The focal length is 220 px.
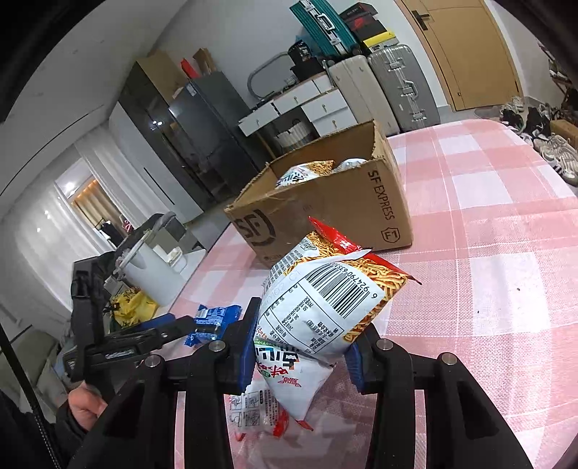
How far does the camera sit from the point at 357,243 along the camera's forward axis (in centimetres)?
25.6

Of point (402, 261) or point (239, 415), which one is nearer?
point (239, 415)

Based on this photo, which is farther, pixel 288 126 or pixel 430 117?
pixel 288 126

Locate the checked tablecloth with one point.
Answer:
[488,289]

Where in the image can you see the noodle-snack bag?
(325, 310)

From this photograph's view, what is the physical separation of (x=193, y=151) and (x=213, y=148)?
48.7 cm

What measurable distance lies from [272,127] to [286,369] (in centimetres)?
250.2

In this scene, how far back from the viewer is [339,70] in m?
1.380

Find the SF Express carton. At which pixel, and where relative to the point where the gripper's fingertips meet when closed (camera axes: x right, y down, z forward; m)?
(325,213), offset (0.028, -0.075, 0.109)

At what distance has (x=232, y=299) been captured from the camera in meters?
0.375

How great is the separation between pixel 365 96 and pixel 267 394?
2.037 m

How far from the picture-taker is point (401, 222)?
21.7 centimetres

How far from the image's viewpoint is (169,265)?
83.9cm

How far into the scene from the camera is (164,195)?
11.041 feet

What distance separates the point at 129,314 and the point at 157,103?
9.537 feet

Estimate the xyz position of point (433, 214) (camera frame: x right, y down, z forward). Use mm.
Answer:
(179, -46, 255)

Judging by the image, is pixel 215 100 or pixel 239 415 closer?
pixel 239 415

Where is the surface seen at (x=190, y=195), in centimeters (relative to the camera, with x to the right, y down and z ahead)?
(-178.7, -88.9, 328.6)

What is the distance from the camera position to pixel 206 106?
6.314 feet

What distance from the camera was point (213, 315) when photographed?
12.00 inches
